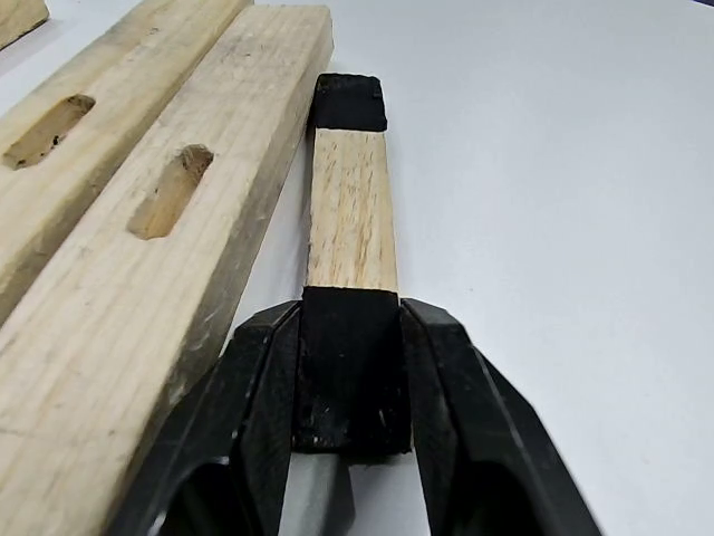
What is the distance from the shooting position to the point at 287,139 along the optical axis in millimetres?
121

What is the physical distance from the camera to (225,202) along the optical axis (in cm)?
8.9

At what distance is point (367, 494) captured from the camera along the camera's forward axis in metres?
0.084

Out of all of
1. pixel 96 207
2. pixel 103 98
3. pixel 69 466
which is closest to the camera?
pixel 69 466

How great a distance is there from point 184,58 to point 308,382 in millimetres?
130

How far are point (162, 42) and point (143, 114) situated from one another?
4.9 cm

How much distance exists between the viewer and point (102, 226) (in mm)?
83

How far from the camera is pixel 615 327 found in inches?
4.35

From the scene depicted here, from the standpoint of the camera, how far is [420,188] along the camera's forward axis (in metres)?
0.134

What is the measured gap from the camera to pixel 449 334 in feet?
0.229

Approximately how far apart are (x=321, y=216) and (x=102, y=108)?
0.261ft

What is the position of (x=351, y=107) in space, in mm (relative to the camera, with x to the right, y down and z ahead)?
(-1, -75, 141)

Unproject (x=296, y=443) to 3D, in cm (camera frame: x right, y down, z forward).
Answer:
(-1.4, 3.7, 8.0)

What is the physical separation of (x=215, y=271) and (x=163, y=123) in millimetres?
63

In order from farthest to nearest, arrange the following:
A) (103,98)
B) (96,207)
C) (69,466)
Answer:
(103,98), (96,207), (69,466)

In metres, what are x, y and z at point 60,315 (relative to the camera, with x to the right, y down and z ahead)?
(-0.061, 0.005, 0.070)

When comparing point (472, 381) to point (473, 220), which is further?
point (473, 220)

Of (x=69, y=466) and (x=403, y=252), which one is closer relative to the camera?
(x=69, y=466)

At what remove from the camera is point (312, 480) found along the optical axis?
0.084m

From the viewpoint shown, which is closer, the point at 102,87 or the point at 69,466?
the point at 69,466

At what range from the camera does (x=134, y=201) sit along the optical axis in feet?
0.290

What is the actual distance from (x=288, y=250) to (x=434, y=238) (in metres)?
0.053

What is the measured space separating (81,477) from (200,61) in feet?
0.468
